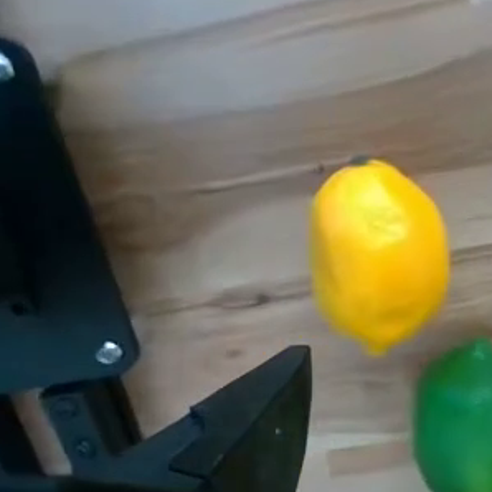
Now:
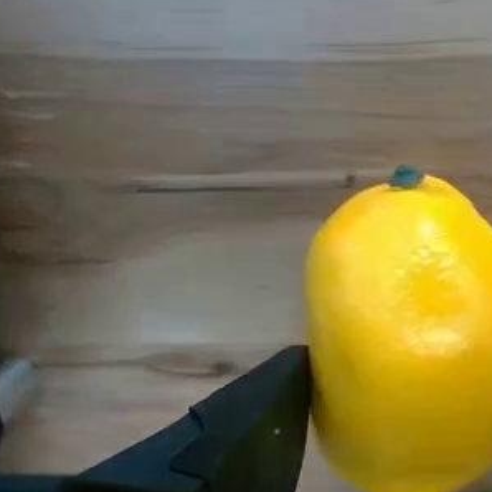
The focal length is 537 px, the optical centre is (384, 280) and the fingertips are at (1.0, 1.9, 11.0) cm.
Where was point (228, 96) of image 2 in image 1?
[243, 130]
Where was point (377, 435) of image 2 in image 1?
[360, 308]
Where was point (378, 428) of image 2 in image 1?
[360, 305]
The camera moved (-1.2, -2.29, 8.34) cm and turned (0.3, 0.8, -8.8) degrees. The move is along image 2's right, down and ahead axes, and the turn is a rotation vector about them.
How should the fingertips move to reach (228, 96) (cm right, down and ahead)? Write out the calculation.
Same point in image 1: (243, 130)
Lens distortion: small
Corrected for the turn = (243, 130) rotated by (-0.3, -0.8, 8.8) degrees = (260, 112)
Parallax in x = 260 - 228 = 32 px
Pixels from centre = 260 - 384 = -124 px
Depth = (focal length * move right - pixels from centre * move ahead) / parallax = (537 * (-1.2) - (-124) * 8.34) / 32 = (-644.4 - (-1034.16)) / 32 = 389.76 / 32 = 12.2 cm
Right of the camera = (x - centre x) * depth / focal length = (228 - 384) * 12.2 / 537 = -3.5 cm
Down from the camera = (y - centre y) * depth / focal length = (96 - 280) * 12.2 / 537 = -4.2 cm
Offset = (right, down, depth) - fingertips = (-3.5, -4.2, 12.2) - (1.0, 1.9, 11.0) = (-4.5, -6.1, 1.2) cm
Between the fingers? no
